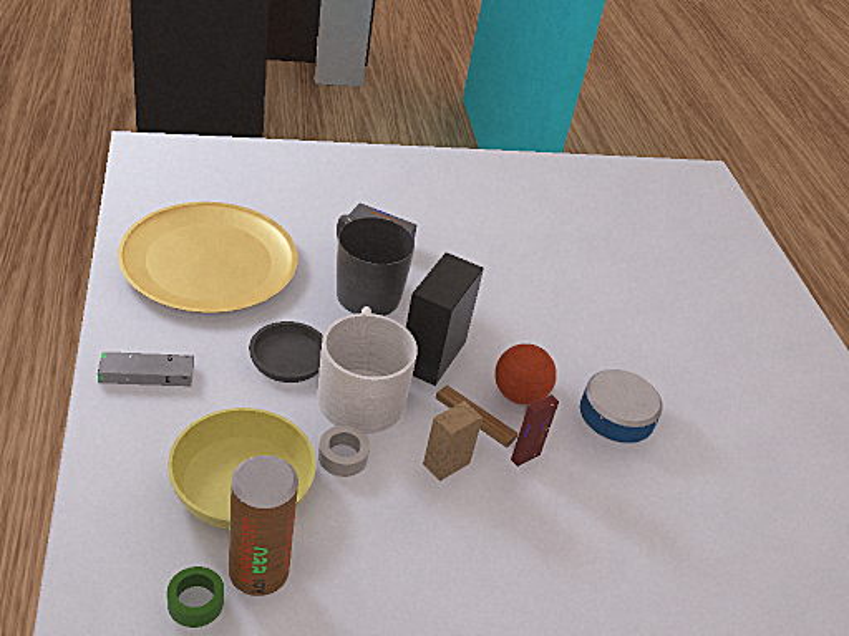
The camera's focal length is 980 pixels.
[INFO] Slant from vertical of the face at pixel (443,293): 90 degrees
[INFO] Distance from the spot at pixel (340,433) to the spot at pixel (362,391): 5 cm
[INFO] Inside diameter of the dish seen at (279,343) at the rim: 8 cm
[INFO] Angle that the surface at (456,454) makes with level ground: 90 degrees
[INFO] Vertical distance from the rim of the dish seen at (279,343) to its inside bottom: 1 cm
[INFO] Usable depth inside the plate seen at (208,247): 1 cm
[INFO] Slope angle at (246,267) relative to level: 0 degrees
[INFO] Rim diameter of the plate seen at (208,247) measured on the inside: 20 cm
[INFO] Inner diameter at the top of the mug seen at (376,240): 9 cm
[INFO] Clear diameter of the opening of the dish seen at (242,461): 13 cm
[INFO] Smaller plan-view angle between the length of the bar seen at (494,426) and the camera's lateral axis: 39 degrees
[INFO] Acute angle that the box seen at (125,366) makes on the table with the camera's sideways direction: 5 degrees
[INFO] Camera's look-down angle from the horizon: 41 degrees
